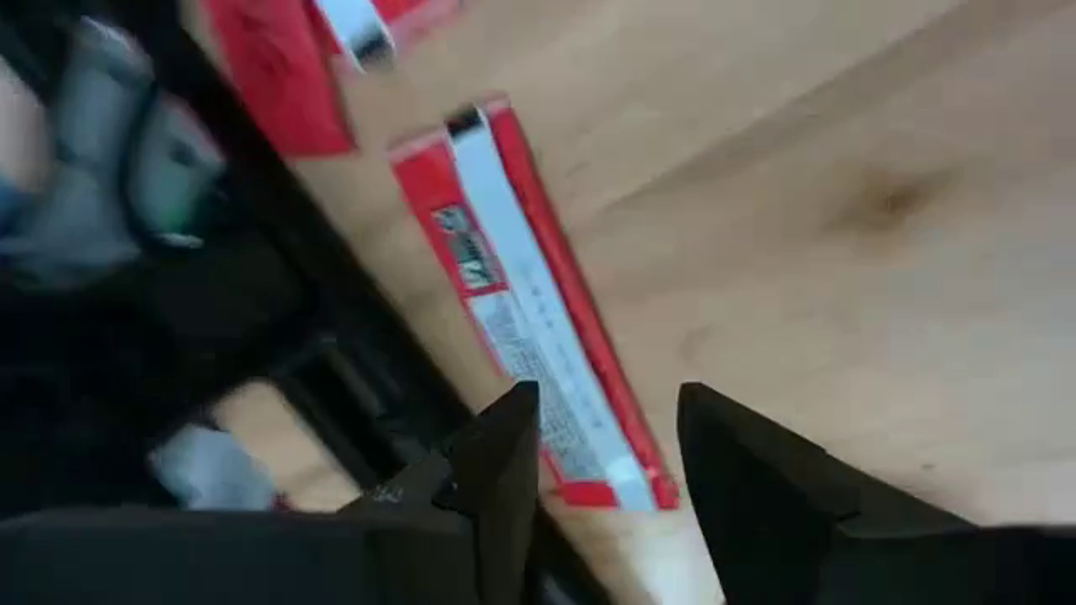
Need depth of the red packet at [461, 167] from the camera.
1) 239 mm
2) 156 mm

2) 156 mm

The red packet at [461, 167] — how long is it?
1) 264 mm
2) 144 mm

2) 144 mm

